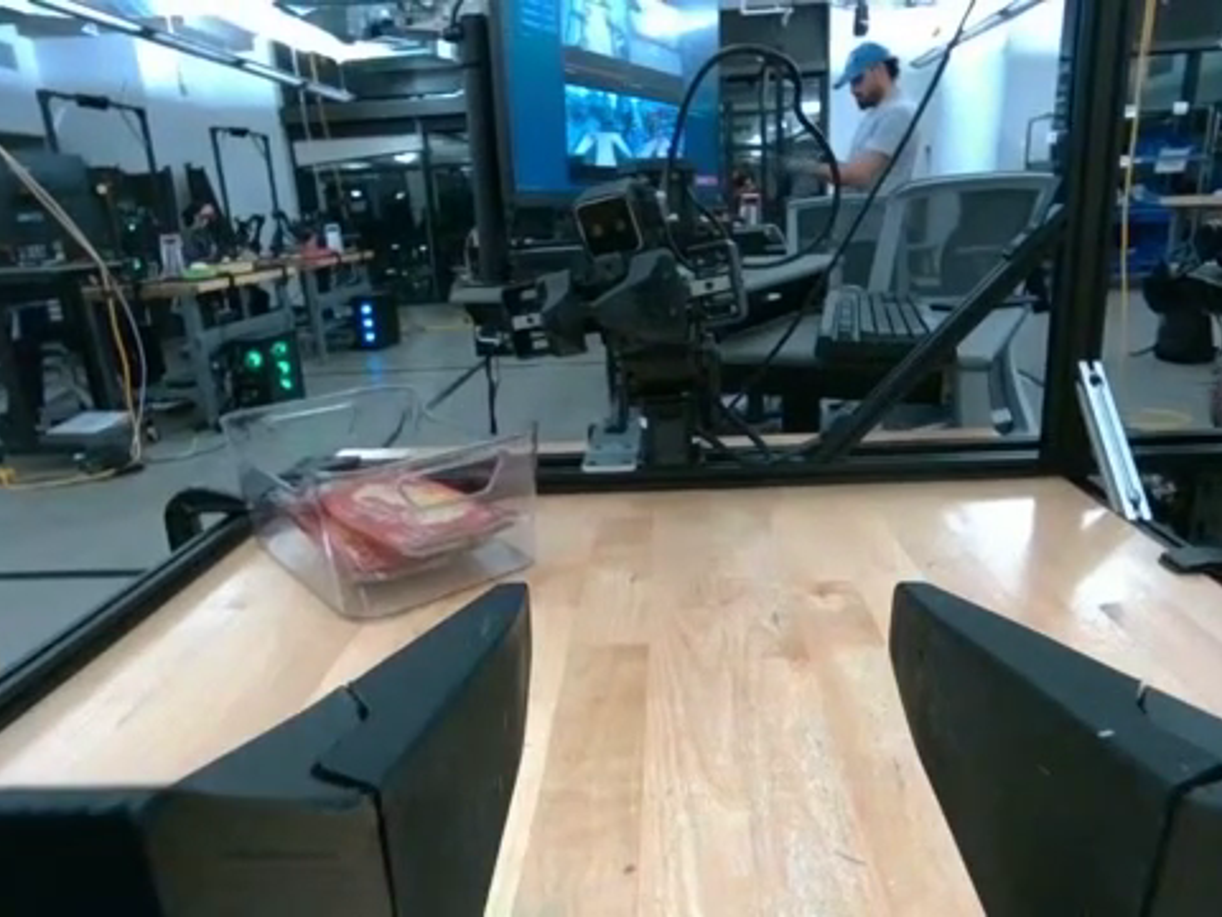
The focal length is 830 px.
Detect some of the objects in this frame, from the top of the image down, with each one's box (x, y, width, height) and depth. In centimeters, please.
computer monitor: [491, 0, 229, 204], 124.9 cm
computer monitor: [10, 150, 110, 107], 423.5 cm
gray office chair: [868, 171, 189, 135], 175.8 cm
wooden desk: [120, 262, 178, 163], 440.1 cm
black keyboard: [815, 288, 114, 76], 101.9 cm
clear plastic bin: [221, 387, 314, 232], 58.8 cm
red package: [321, 474, 183, 84], 58.5 cm
red package: [326, 525, 92, 53], 56.6 cm

